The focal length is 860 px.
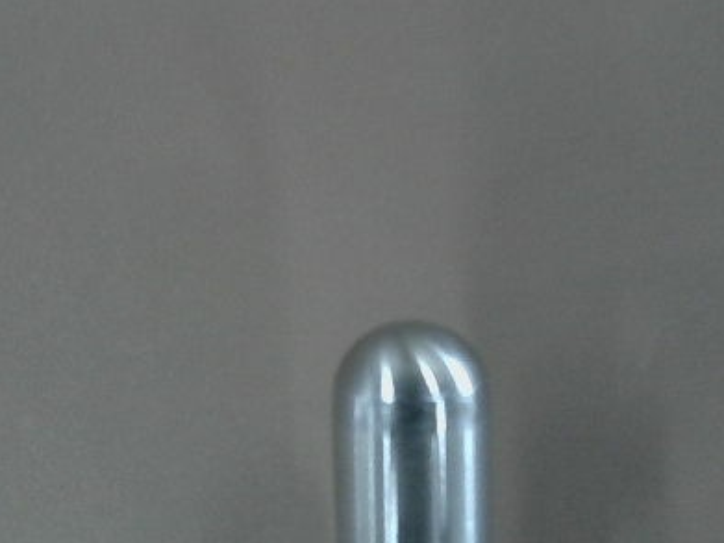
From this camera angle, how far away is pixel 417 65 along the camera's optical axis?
0.562 ft

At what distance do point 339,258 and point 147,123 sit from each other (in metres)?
0.047

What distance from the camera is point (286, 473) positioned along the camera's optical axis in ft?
0.600

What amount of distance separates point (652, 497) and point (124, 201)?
128 millimetres

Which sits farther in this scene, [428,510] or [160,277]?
[160,277]

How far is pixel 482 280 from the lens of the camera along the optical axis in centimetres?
17.8

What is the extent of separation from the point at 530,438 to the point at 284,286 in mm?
61

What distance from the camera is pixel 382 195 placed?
0.574 ft

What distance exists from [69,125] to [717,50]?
130 millimetres

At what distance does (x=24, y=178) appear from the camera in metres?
0.172

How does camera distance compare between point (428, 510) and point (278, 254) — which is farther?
point (278, 254)

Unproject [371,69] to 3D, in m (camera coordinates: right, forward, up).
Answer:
(0.002, 0.171, 0.040)

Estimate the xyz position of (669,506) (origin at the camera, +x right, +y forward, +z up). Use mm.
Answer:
(66, 187, -51)

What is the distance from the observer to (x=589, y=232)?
17.7 cm

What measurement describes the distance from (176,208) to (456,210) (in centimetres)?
5.7

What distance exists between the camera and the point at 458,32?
0.171 metres

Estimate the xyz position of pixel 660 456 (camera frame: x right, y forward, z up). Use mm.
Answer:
(64, 185, -40)

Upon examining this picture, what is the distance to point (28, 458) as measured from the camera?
0.181 metres

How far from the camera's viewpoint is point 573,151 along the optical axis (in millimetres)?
175

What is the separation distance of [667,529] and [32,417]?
13.8 centimetres
